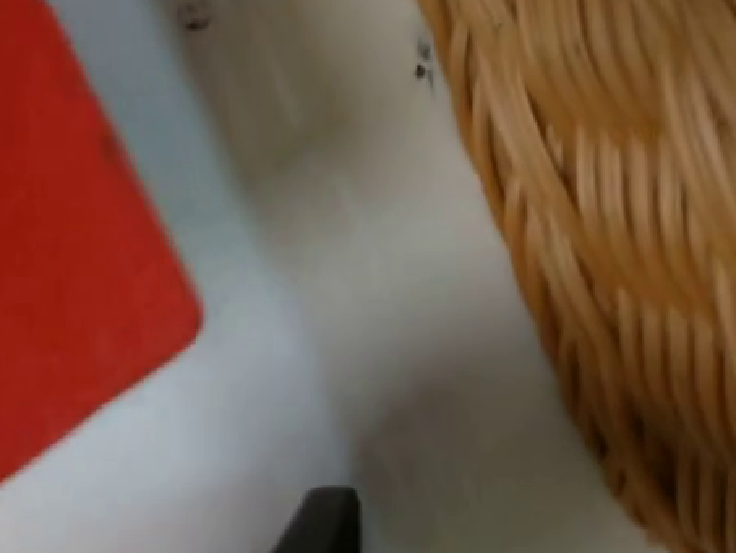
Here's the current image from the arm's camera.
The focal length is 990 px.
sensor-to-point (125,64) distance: 12.7cm.
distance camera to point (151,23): 13.0cm.
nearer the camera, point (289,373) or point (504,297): Point (289,373).
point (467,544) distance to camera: 15.7cm.
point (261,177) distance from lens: 13.8cm.
